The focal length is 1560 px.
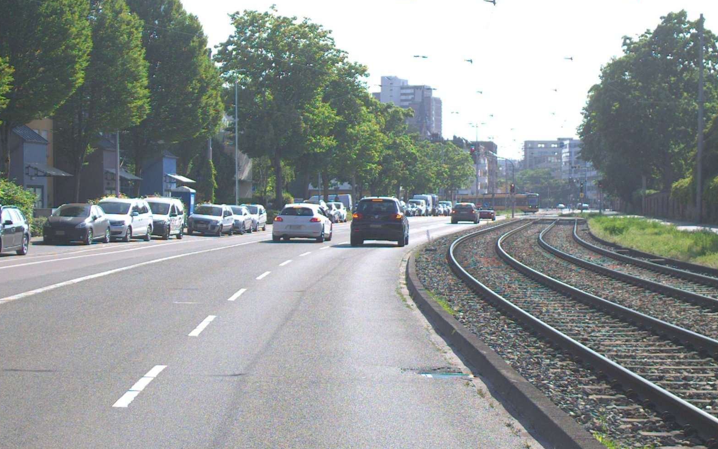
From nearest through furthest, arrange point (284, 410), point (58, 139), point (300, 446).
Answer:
1. point (300, 446)
2. point (284, 410)
3. point (58, 139)

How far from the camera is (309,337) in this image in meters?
17.2

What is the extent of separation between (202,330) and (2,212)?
3122 cm

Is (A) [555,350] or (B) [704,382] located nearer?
(B) [704,382]

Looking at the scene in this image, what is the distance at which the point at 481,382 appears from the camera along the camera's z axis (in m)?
13.5

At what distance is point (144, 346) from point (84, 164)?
63003 mm

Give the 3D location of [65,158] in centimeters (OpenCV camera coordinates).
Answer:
(-1451, -322, 7706)

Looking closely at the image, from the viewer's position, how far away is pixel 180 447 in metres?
9.54

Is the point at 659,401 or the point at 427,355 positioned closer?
the point at 659,401

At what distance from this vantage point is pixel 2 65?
180 feet

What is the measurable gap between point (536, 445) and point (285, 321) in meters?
9.67

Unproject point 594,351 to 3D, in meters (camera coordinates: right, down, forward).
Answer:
(2.28, 1.22, 15.20)

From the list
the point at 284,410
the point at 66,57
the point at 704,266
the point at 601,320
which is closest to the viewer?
the point at 284,410

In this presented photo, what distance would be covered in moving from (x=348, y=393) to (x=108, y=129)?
6139cm

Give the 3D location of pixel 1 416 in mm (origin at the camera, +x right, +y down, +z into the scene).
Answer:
(-2466, 1315, 10732)

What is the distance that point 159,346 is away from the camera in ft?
52.0

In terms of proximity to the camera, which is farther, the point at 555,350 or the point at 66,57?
the point at 66,57

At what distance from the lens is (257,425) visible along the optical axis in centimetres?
1052

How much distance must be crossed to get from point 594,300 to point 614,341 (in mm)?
6867

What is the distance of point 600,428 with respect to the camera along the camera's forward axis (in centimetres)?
1045

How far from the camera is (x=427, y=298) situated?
2463cm

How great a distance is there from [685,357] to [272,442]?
7.26m

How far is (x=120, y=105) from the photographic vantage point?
7133 centimetres
